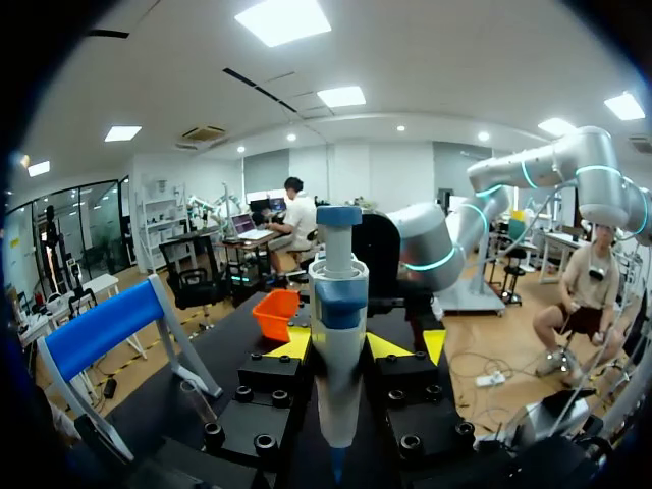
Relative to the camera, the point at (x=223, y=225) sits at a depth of 2.65 metres.
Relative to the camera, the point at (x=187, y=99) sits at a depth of 1.71 metres.
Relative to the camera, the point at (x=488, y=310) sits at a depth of 1.87 metres.
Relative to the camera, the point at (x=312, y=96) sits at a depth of 2.48 metres.
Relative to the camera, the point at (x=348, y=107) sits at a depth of 2.95 metres.
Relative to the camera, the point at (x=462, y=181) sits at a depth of 4.47 metres.
